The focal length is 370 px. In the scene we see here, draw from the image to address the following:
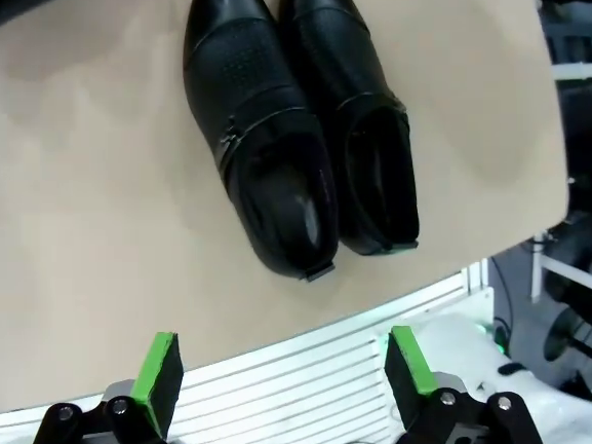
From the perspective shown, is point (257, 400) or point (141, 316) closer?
point (141, 316)

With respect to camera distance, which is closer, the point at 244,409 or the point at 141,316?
the point at 141,316

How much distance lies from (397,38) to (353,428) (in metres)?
0.614

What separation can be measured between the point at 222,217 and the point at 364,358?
37.1 centimetres

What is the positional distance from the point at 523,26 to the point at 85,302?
2.039ft

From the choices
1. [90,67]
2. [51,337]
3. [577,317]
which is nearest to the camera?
[90,67]

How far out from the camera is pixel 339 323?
1.791ft

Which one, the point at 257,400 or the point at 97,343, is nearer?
the point at 97,343

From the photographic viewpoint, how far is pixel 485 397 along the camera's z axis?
40.8 cm

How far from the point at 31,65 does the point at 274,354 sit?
48.4cm

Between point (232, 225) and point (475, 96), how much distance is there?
12.24 inches

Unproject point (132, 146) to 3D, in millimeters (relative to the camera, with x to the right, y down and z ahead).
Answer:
(-143, -67, 302)

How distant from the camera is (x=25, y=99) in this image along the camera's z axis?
26.4cm

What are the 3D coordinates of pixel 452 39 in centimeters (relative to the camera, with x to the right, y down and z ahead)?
(17.9, -20.8, 36.4)

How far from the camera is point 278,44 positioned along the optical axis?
0.888ft

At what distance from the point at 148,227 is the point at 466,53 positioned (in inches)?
15.39

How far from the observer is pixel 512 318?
5.459 ft

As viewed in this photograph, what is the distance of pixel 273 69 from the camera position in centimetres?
25.7

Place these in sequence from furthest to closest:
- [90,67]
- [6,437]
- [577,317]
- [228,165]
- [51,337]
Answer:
[577,317], [6,437], [51,337], [90,67], [228,165]

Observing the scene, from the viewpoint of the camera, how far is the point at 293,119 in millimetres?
239

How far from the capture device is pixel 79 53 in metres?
0.272

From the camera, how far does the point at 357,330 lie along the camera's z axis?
21.87 inches

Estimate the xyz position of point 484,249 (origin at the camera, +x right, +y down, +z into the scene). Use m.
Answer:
(0.236, 0.032, 0.423)
